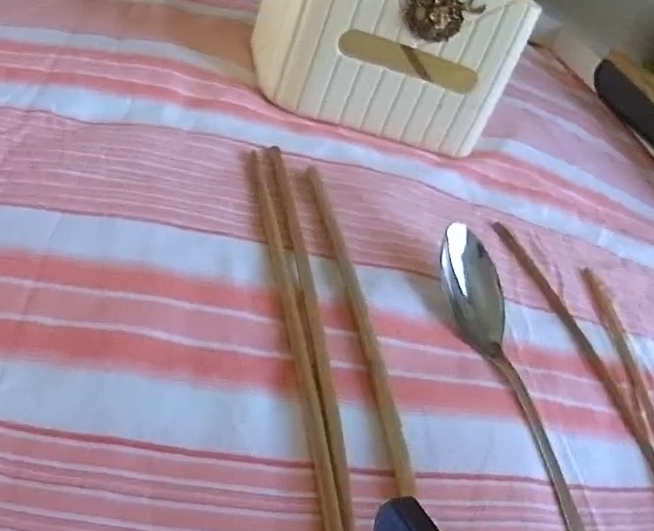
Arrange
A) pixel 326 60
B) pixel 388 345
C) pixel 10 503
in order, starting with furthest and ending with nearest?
pixel 326 60 → pixel 388 345 → pixel 10 503

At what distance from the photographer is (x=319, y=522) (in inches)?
7.20

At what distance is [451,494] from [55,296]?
16.5 cm

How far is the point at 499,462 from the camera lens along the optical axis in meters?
0.232

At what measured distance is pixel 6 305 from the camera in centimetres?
19.4

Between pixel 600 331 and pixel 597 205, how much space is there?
177 millimetres

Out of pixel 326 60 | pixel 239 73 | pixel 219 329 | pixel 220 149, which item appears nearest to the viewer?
pixel 219 329

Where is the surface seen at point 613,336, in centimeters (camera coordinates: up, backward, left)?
(-3.7, -34.3, -17.9)

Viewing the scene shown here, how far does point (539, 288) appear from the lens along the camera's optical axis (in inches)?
13.44

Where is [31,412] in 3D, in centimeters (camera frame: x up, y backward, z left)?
(-4.6, -16.8, 9.1)

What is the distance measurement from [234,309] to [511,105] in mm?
424

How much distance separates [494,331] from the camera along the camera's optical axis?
281mm

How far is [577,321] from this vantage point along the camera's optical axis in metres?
0.335

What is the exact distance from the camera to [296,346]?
0.765 ft

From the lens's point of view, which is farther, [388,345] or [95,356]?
[388,345]

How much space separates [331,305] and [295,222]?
4.9cm

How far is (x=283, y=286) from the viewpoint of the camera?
25.5cm

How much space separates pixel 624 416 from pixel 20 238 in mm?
308

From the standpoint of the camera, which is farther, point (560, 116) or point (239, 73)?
point (560, 116)

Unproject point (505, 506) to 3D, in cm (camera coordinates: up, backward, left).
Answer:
(-8.9, -21.7, -7.4)

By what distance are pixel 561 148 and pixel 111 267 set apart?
1.456ft

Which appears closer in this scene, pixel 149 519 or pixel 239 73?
pixel 149 519

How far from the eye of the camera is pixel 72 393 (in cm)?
18.0
